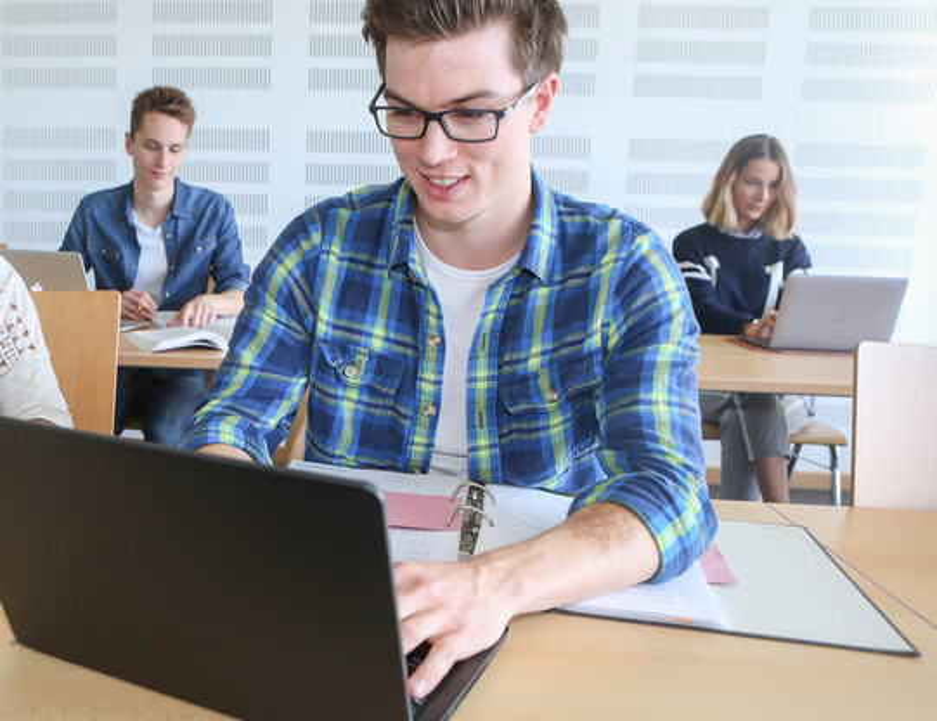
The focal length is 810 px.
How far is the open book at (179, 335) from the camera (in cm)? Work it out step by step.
Endpoints: (128, 332), (232, 332)
Physical size ≈ 26.7 cm
Size in pixels = 232 − 128 = 104 px
Distance from the camera = focal length × physical size / size in pixels = 810 × 26.7 / 104 = 208.0 cm
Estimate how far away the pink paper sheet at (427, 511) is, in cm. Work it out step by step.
Endpoints: (385, 509), (459, 515)
Physical size ≈ 8.6 cm
Size in pixels = √((459 − 385)² + (515 − 509)²) = 74 px
Distance from the camera = focal length × physical size / size in pixels = 810 × 8.6 / 74 = 94.1 cm
